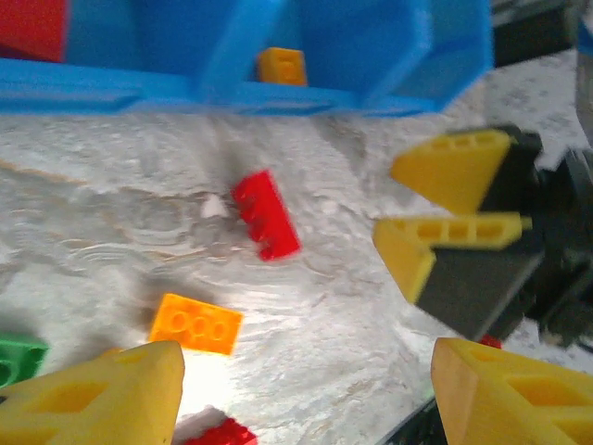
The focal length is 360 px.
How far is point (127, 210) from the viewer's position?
0.23 meters

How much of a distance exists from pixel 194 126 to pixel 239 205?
0.07 m

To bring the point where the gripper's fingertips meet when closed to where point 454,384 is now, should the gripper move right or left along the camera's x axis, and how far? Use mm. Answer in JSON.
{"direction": "right", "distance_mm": 33}

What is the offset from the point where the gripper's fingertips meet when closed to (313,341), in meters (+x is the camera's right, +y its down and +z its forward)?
(0.011, 0.080, 0.261)

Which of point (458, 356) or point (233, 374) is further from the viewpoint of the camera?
point (233, 374)

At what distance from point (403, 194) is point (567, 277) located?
33.6cm

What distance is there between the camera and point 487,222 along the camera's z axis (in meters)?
0.15

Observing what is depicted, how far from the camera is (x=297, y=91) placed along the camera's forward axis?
0.837 feet

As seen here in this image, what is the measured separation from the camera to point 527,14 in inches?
13.99

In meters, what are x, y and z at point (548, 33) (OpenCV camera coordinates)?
(0.244, -0.186, 0.354)

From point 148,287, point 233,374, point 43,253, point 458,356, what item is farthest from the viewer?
point 233,374

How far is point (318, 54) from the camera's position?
1.023 ft

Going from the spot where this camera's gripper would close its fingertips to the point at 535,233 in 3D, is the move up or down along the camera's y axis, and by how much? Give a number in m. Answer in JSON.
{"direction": "up", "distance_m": 0.031}

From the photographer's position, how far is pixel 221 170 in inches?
10.93

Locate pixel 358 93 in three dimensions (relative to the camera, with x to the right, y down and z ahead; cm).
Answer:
(4.7, -10.8, 30.1)

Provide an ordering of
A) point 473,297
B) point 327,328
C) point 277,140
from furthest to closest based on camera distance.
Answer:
point 327,328
point 277,140
point 473,297

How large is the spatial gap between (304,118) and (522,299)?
246 mm

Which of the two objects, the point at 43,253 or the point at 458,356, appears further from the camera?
the point at 43,253

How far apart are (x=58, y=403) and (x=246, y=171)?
23.7 centimetres

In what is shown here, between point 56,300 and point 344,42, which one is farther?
point 344,42

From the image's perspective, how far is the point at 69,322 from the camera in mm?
207

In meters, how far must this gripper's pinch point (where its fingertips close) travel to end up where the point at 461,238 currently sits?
0.09

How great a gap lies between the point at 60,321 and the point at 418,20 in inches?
11.97

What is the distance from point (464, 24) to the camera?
1.220 feet

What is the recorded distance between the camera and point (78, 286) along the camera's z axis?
210 millimetres

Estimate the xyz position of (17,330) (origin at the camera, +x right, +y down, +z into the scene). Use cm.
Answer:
(-15.0, 5.7, 19.0)

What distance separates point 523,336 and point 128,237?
763 mm
